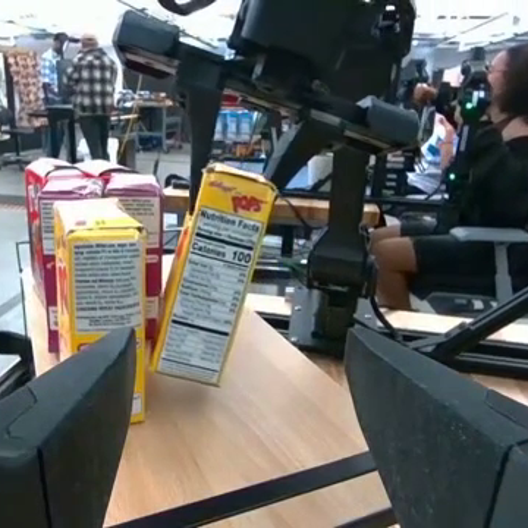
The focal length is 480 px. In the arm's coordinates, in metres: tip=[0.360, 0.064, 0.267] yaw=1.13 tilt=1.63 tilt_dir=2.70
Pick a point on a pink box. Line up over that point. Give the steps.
Pink box: pixel (134, 188)
Spot straight below the gripper: below the picture
Offset right in the picture ≈ -0.063 m
Offset up in the picture ≈ 0.246 m
Picture right, in the arm's axes = (cos(yaw), sin(yaw)) = (cos(1.13), sin(1.13)) = (0.427, 0.904)
Picture up, in the arm's axes = (-sin(yaw), cos(yaw)) = (-0.904, 0.427)
Move = offset right × picture right + offset up × picture up = -0.063 × (0.427, 0.904) + 0.246 × (-0.904, 0.427) = (-0.249, 0.048) m
New position = tip + move = (0.360, 0.064) + (-0.249, 0.048) = (0.111, 0.112) m
Distance to move = √((-0.249)² + 0.048²) = 0.254 m
Lined up before moving (within 0.02 m)? 0.254 ≥ 0.02, so no
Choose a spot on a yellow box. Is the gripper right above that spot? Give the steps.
Yellow box: pixel (225, 226)
Spot straight below the gripper: below the picture
Offset right in the picture ≈ 0.001 m
Offset up in the picture ≈ 0.169 m
Picture right, in the arm's axes = (cos(yaw), sin(yaw)) = (cos(1.13), sin(1.13)) = (0.427, 0.904)
Picture up, in the arm's axes = (-sin(yaw), cos(yaw)) = (-0.904, 0.427)
Move = offset right × picture right + offset up × picture up = 0.001 × (0.427, 0.904) + 0.169 × (-0.904, 0.427) = (-0.152, 0.073) m
New position = tip + move = (0.360, 0.064) + (-0.152, 0.073) = (0.208, 0.137) m
Distance to move = √((-0.152)² + 0.073²) = 0.169 m
Lined up (within 0.02 m)? 0.169 ≥ 0.02, so no
